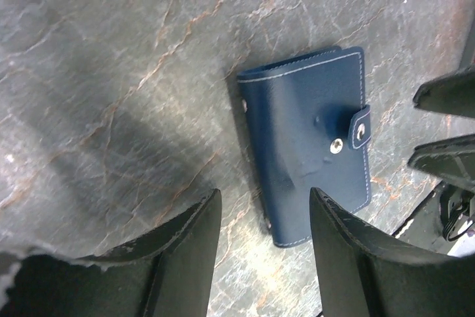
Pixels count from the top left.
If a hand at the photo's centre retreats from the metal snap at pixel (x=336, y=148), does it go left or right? left
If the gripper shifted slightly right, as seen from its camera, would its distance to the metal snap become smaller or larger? smaller
